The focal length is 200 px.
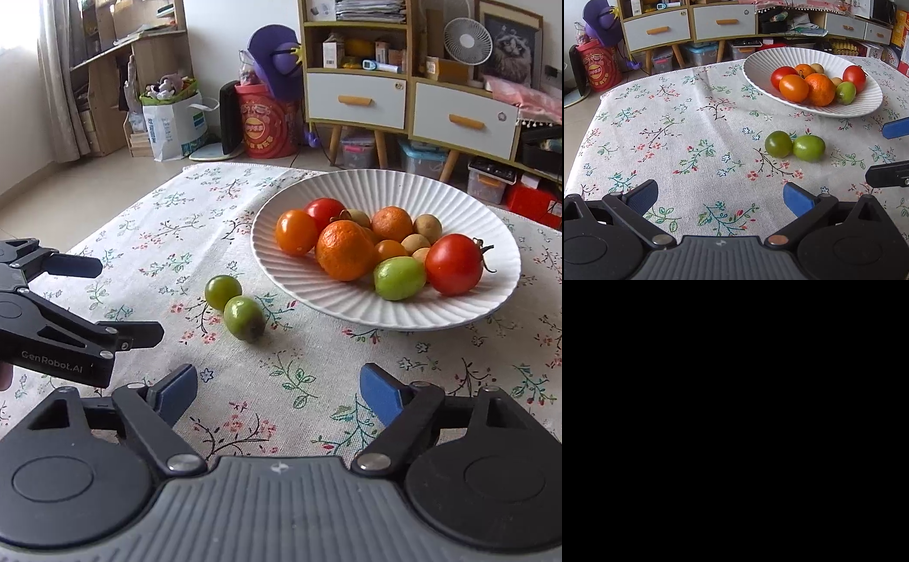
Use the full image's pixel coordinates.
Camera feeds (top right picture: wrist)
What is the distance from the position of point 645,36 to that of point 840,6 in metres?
1.49

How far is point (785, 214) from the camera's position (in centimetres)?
15.2

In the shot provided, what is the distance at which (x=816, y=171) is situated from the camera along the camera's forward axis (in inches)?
7.24

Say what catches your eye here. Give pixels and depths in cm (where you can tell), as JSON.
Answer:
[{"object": "tabletop", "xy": [679, 120], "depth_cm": 24.5}, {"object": "lighter green tomato", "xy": [809, 146], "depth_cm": 18.0}, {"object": "darker green tomato", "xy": [778, 144], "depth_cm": 18.7}, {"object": "orange tomato", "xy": [793, 88], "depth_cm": 20.3}, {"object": "white ribbed plate", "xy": [858, 108]}]

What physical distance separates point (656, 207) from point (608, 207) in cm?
8.8

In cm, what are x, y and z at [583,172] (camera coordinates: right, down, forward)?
(-17.9, 4.0, 17.8)

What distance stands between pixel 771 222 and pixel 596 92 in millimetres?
1322

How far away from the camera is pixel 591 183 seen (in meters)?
0.17

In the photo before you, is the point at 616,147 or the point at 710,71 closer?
the point at 616,147

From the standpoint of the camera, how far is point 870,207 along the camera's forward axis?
0.07 meters

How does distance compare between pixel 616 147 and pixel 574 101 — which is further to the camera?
pixel 574 101

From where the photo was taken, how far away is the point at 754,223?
0.482 ft

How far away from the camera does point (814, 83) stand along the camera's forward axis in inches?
8.22

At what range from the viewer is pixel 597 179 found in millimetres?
173

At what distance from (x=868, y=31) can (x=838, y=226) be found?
185.6 cm

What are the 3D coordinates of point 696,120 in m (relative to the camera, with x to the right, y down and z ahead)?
(-0.050, -0.025, 0.242)

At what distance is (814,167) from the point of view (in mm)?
187

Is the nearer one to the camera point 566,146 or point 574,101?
point 566,146
